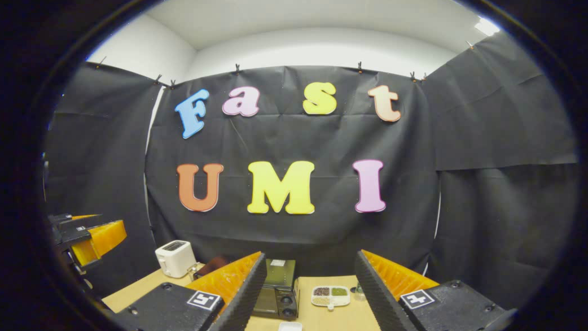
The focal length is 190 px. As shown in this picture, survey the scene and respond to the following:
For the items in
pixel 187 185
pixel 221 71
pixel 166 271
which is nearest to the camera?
pixel 166 271

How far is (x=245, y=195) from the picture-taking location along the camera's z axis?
95.3cm

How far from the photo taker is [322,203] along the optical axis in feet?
2.901

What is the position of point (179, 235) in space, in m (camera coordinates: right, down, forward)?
(-0.674, 0.435, 0.827)

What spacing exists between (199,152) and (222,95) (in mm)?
463

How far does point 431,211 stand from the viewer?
0.759 metres

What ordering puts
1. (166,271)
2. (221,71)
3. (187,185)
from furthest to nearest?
(221,71)
(187,185)
(166,271)

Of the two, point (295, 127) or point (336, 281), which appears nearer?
point (336, 281)

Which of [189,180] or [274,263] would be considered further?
[189,180]

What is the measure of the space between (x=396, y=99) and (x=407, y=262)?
1.119m

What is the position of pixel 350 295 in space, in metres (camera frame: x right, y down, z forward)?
(0.226, 0.593, 0.532)

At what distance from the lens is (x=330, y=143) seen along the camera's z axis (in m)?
0.957

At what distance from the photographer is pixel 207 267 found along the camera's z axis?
0.498 meters

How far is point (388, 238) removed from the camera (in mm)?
786

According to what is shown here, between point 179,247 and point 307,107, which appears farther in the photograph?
point 307,107

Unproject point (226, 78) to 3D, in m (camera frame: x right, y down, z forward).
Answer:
(-0.487, -0.712, 1.098)

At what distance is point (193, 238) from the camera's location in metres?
0.839

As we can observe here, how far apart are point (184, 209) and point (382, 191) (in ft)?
3.614

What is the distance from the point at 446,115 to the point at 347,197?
78.4 cm

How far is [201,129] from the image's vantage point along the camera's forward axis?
1029mm

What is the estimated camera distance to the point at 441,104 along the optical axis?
0.738 m

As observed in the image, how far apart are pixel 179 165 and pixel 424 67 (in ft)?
6.465

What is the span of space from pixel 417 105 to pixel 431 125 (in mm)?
179
